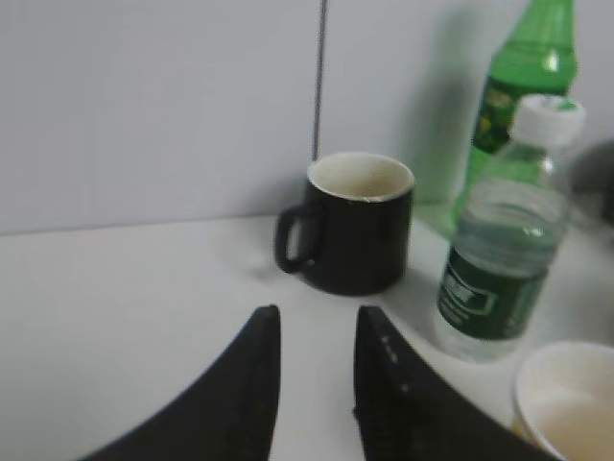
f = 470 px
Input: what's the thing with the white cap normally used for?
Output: It's normally used for holding a drink such as water.
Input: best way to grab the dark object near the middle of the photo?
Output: by its handle or rim, kept upright
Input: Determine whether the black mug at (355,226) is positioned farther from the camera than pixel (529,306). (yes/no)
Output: Yes.
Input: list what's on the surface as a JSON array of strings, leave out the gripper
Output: ["black mug", "clear bottle with white cap", "green bottle", "white-rimmed round container"]
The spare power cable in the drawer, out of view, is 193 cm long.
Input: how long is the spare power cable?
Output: 193 cm
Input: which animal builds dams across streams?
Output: the beaver
